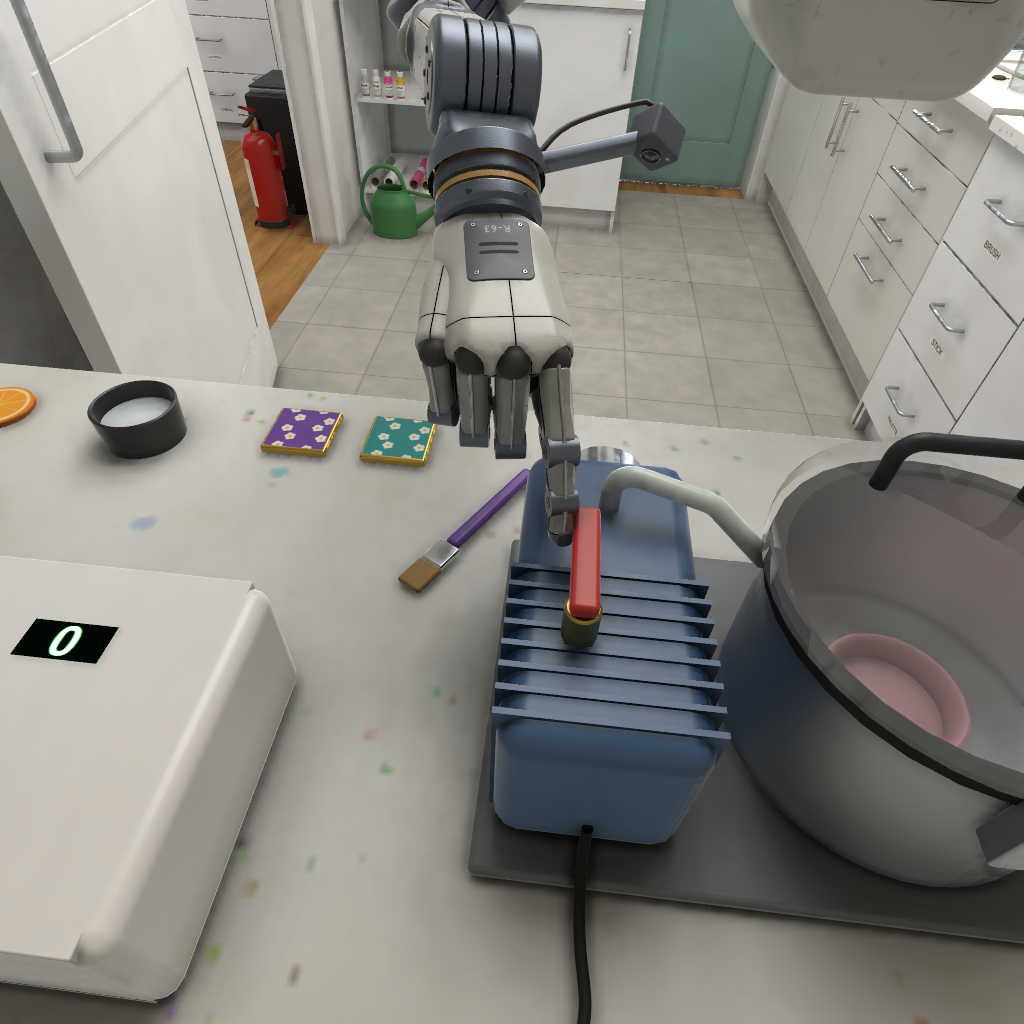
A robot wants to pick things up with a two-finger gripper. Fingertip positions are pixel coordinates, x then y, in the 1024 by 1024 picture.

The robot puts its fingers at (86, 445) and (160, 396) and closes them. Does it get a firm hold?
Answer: Yes

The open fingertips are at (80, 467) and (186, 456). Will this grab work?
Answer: No

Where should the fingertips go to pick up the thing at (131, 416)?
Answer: [[92, 448], [196, 416]]

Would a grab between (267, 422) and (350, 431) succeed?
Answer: Yes

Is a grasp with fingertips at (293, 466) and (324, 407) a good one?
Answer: Yes

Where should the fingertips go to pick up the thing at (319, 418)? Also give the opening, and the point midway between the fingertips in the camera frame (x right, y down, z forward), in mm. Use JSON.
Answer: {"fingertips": [[261, 431], [347, 438]], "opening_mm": 81, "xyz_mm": [-192, -71, 602]}

